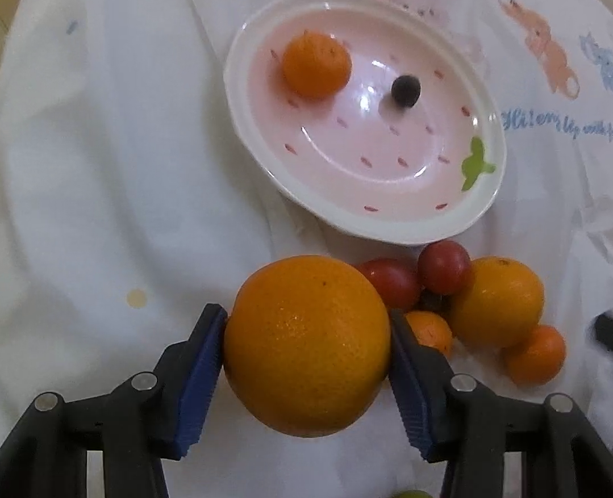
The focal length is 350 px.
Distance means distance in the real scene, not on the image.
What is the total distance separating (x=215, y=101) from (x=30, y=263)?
0.139 meters

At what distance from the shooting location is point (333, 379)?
89mm

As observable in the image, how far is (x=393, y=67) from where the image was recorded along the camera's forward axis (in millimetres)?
240

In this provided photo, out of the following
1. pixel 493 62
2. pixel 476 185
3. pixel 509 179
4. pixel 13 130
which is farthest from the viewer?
pixel 493 62

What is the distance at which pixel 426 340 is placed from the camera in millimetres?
168

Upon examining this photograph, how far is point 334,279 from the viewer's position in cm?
10.3

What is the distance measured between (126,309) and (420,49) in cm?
27.4

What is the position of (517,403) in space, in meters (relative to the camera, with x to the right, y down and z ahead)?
(0.052, 0.039, 0.069)

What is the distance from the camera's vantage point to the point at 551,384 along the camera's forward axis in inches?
7.50

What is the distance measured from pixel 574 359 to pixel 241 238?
0.253 meters

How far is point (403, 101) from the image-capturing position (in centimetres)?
22.4

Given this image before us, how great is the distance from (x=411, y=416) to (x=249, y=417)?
0.343 ft

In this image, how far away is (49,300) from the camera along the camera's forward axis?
0.135 meters

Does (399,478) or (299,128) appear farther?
(299,128)

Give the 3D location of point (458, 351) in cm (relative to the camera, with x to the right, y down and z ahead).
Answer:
(9.4, 6.4, 19.6)

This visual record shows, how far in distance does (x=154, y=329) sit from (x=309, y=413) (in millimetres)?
99

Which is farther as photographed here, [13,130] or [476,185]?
[476,185]

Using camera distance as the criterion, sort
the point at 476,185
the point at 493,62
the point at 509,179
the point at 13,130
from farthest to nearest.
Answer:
the point at 493,62 → the point at 509,179 → the point at 476,185 → the point at 13,130

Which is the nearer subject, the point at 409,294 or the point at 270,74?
the point at 409,294

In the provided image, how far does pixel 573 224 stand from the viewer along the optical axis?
0.774 ft

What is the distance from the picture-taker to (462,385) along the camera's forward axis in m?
0.075

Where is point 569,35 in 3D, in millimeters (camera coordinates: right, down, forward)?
(350, -272, 296)

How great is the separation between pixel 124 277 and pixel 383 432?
0.159m
